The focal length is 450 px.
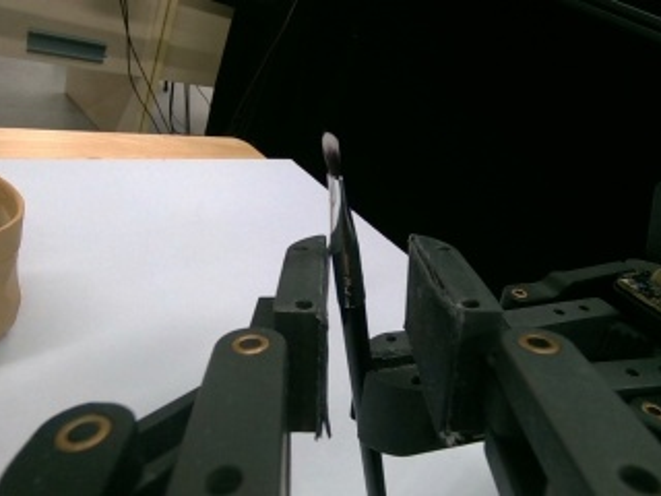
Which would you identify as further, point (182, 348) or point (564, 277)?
point (182, 348)

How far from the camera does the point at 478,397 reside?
79 mm

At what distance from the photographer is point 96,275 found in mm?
305

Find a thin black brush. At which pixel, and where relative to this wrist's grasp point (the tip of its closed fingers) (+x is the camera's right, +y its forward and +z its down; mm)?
(345, 280), offset (-5, -26, -1)

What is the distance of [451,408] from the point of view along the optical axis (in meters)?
0.081

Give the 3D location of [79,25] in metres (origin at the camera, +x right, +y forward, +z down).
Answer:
(-0.737, 1.294, -0.652)

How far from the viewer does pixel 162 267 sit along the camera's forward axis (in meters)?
0.339

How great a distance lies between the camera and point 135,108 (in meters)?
1.588

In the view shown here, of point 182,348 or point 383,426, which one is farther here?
point 182,348

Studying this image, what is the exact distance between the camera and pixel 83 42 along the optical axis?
1328 millimetres

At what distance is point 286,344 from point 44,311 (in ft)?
0.841

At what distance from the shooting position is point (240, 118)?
1482 mm

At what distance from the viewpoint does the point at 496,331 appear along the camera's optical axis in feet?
0.242

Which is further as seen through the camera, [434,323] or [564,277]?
[564,277]

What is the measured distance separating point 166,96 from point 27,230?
4.907 ft

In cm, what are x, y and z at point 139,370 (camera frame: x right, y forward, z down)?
(-11.2, 25.9, 7.2)

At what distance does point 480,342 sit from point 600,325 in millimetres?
91

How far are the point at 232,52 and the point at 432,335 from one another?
1501 millimetres
